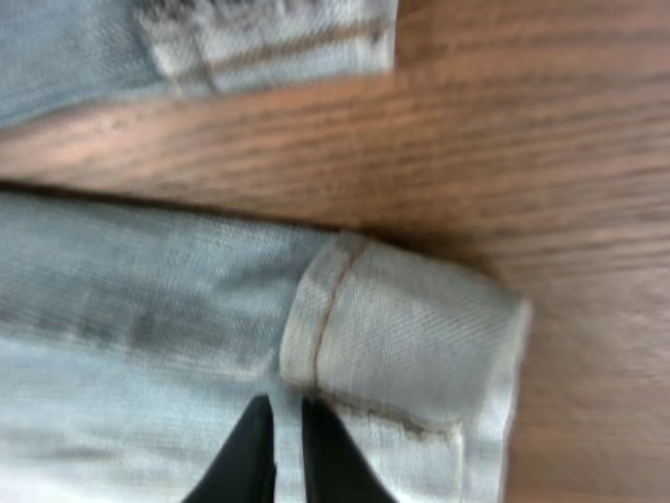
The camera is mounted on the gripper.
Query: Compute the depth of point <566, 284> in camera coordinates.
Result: Roughly 8.9 centimetres.
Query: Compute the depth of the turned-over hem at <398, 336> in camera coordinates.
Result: Roughly 8.7 centimetres.
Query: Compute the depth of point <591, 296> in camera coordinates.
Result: Roughly 8.9 centimetres.
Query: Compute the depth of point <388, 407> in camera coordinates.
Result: Roughly 9.0 centimetres.
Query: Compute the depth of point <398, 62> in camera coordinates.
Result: Roughly 7.5 centimetres.
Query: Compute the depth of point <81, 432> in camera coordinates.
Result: Roughly 11.7 centimetres.
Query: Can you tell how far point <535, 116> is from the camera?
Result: Roughly 7.7 centimetres.
